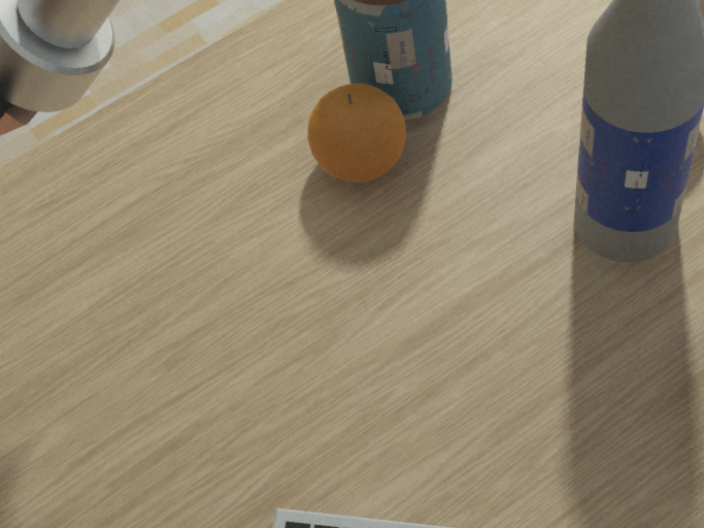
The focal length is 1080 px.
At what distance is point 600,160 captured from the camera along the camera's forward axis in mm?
707

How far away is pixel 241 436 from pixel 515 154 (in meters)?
0.309

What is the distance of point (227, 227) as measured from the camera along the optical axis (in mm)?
853

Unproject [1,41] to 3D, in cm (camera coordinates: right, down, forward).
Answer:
(-19.5, -12.4, 60.4)

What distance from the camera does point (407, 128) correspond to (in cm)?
88.3

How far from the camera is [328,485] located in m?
0.728

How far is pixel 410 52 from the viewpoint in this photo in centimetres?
81.5

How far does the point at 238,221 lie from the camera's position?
0.855m

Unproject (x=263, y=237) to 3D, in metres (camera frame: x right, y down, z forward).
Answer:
(-0.069, -0.020, 0.844)

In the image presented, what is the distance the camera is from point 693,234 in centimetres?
79.4

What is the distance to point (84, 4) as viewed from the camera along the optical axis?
1.926ft

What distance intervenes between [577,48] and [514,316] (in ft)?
0.857

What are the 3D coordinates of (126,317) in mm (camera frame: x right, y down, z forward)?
(-171, 40, 821)

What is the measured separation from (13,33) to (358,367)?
0.326m

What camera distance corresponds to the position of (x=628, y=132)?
668mm
